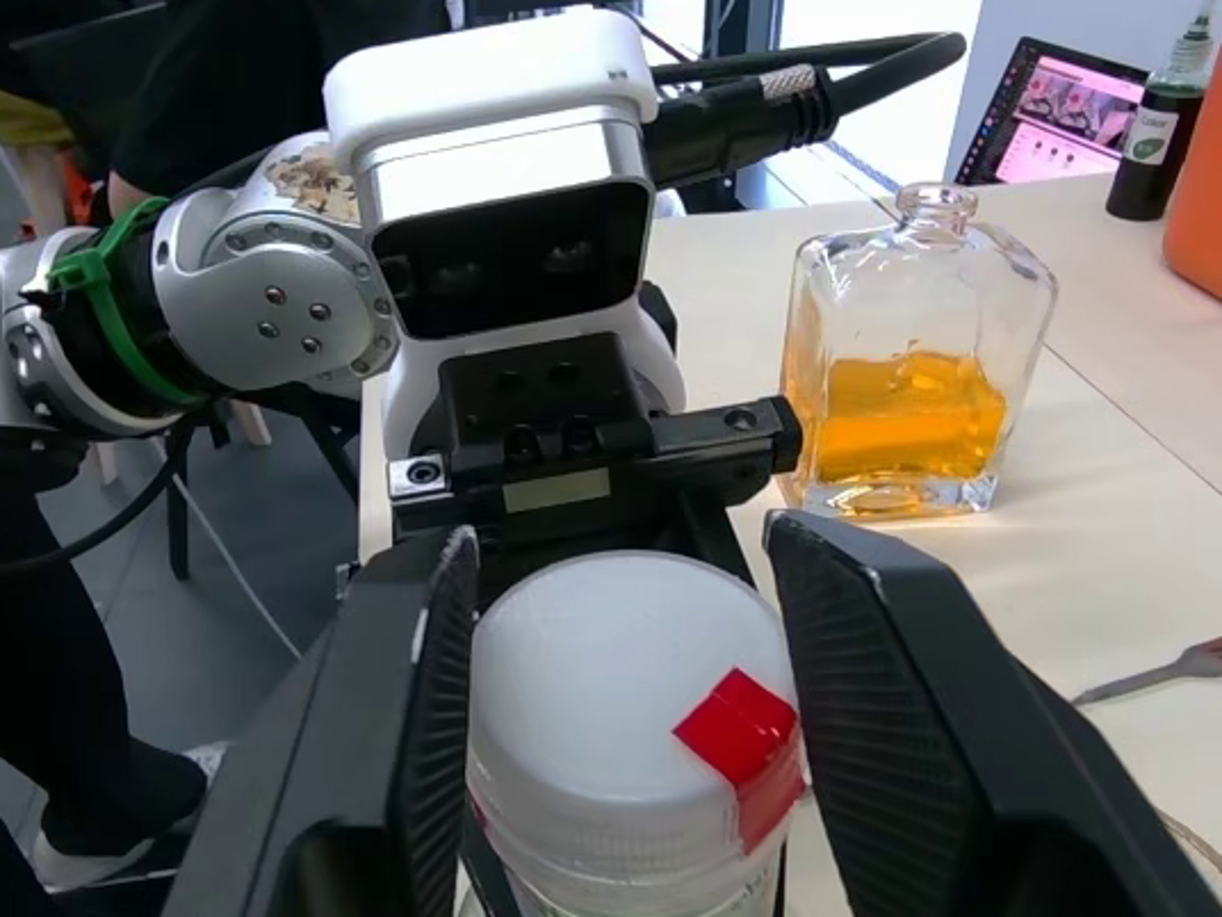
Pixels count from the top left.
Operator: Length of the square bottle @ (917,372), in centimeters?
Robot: approx. 14.2 centimeters
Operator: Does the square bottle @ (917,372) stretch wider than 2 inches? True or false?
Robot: true
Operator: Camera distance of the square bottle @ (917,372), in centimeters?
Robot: approx. 36.2 centimeters
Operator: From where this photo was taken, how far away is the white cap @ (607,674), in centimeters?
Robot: approx. 9.7 centimeters
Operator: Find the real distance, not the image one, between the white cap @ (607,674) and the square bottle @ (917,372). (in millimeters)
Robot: approx. 310 millimeters
